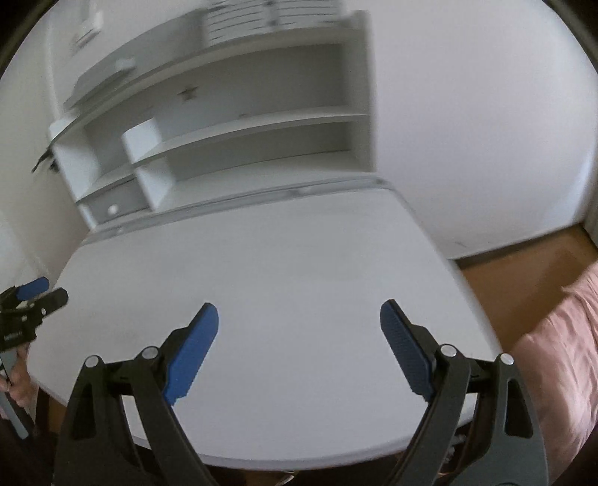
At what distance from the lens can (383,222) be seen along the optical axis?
1.086ft

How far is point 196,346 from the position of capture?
3.22 inches

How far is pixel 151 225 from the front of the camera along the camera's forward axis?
1.389 ft

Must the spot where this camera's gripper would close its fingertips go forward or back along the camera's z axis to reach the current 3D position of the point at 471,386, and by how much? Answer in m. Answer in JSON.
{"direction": "back", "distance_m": 0.076}

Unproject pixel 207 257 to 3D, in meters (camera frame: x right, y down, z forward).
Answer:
(-0.138, 0.018, 0.321)

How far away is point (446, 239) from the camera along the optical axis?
0.897 m

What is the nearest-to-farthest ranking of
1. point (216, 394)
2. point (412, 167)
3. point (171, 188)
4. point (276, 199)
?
point (216, 394), point (276, 199), point (171, 188), point (412, 167)

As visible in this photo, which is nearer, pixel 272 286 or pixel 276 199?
pixel 272 286

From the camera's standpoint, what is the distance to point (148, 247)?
36.6 centimetres

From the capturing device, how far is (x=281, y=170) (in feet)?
1.657

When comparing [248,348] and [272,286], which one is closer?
[248,348]

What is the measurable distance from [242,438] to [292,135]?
577 millimetres

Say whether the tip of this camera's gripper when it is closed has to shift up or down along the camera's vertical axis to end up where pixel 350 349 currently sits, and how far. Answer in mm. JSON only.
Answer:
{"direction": "down", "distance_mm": 64}

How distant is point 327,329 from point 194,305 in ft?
0.538

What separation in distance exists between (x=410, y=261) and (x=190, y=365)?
0.271 meters

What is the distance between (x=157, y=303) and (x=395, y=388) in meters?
0.306

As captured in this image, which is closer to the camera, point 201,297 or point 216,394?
point 216,394

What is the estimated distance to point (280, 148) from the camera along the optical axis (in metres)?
0.540

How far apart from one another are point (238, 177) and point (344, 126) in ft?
0.946

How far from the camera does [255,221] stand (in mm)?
373

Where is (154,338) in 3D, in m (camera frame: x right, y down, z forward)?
(-0.180, 0.115, 0.223)

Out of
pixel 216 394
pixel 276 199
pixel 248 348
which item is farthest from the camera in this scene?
pixel 276 199

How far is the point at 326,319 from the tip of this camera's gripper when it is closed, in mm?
110

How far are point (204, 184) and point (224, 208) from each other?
0.161m

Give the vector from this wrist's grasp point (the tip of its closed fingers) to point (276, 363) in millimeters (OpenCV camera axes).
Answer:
(-24, 77, 69)

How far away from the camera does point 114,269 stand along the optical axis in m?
0.335

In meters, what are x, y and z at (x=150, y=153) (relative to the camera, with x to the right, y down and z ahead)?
(-0.338, -0.208, 0.404)
